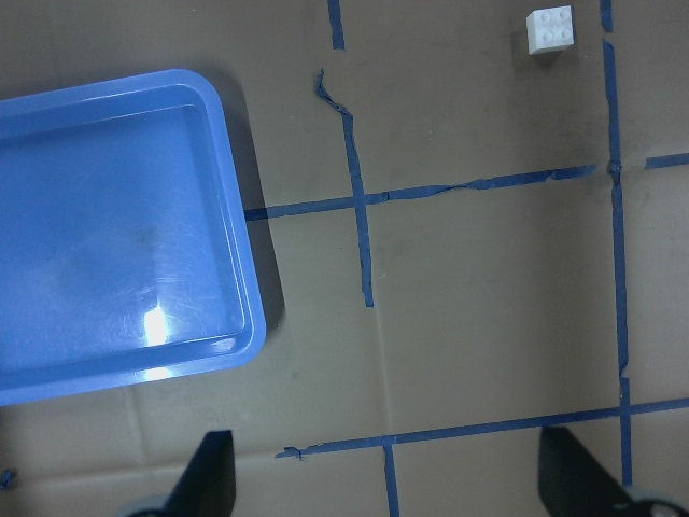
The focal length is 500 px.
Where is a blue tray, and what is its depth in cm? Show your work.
Pixel: (127, 275)
Endpoints: (86, 85), (135, 382)
Apparent span = √((135 - 86)² + (382 - 85)²) = 301 px
True span ≈ 26.5 cm
Distance from the camera = focal length · true span / apparent span = 500 · 26.5 / 301 = 44.0 cm
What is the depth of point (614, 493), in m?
0.110
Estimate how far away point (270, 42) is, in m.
0.443
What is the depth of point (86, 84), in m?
0.421
